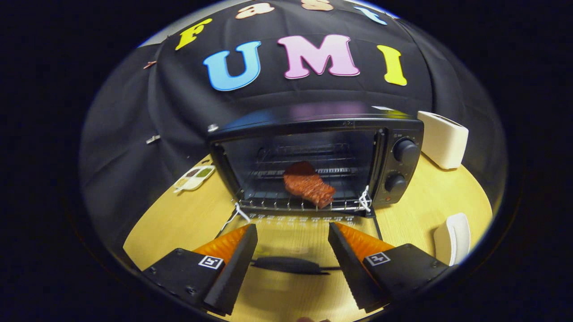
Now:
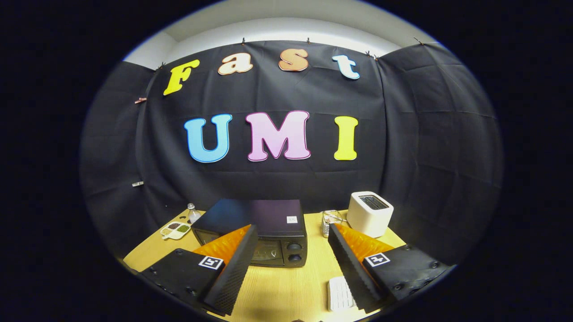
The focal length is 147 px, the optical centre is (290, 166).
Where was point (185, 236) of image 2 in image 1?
[205, 182]
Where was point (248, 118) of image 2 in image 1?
[280, 41]
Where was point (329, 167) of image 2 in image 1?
[381, 88]
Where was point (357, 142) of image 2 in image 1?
[404, 70]
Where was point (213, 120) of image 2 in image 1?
[238, 48]
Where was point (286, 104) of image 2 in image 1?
[321, 30]
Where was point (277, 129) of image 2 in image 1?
[317, 47]
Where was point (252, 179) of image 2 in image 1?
[293, 102]
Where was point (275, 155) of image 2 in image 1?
[319, 71]
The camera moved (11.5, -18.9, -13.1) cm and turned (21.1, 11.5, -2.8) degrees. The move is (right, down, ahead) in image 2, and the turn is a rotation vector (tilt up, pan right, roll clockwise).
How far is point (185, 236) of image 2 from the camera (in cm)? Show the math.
Match in image 1: (205, 182)
Lens distortion: too large to triangulate
Depth ≈ 46.2 cm
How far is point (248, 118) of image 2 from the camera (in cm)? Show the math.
Match in image 1: (280, 41)
Lens distortion: too large to triangulate
Depth ≈ 78.9 cm
